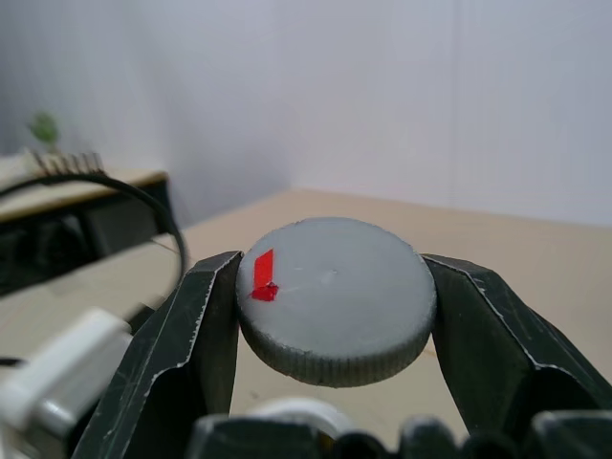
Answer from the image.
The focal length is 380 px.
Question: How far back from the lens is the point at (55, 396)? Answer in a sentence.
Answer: Seen from the camera, the point at (55, 396) lies at a depth of 0.115 m.

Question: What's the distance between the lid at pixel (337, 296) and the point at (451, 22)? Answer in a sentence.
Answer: The Euclidean distance from the lid at pixel (337, 296) to the point at (451, 22) measures 0.622 m.

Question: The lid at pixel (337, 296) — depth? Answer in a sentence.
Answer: In camera coordinates, the lid at pixel (337, 296) has a depth of 0.084 m.

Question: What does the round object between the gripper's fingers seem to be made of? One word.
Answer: Plastic

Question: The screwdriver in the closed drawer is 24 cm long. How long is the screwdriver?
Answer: 24 cm

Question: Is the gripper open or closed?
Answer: The gripper is partly open, with its fingers on either side of a round grey lid.

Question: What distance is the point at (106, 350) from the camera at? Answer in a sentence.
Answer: The point at (106, 350) lies at roughly 0.130 m from the camera.

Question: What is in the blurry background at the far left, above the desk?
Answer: A small green plant

